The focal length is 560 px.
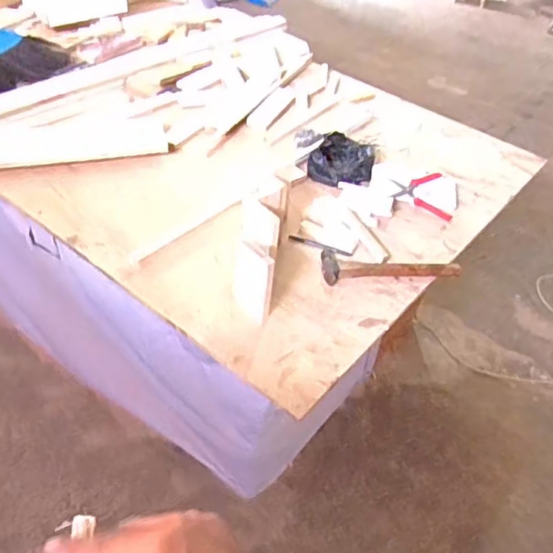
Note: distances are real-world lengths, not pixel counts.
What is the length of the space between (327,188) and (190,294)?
448mm

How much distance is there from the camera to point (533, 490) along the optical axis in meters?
1.62

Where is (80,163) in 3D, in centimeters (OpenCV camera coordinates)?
(-47.5, -27.3, 135.5)

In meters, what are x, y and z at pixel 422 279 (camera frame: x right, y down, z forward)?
(0.302, 0.007, 1.157)

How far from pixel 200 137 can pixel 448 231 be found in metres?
0.68

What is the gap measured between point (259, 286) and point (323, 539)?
81.7 centimetres

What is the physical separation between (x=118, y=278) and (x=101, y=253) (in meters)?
0.07

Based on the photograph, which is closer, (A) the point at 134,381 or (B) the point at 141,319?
(B) the point at 141,319

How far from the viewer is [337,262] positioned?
1.16 metres

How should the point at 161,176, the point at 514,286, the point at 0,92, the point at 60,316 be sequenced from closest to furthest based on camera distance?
the point at 161,176, the point at 0,92, the point at 60,316, the point at 514,286

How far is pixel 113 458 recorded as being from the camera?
1.56 meters

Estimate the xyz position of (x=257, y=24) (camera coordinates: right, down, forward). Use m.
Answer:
(-0.064, -0.863, 1.912)

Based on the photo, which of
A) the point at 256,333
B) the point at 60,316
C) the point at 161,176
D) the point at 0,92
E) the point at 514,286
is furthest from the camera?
the point at 514,286

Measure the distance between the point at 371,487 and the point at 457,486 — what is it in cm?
25.5

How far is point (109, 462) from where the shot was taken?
1.56 meters

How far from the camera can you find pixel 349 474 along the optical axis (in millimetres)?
1620

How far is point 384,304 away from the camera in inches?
43.98

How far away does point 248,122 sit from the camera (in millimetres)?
1529

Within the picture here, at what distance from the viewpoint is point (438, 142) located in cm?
158.1

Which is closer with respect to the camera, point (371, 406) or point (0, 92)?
point (0, 92)

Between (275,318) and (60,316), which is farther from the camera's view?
(60,316)

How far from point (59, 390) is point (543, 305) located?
1711 mm

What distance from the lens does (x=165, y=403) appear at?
5.067 ft
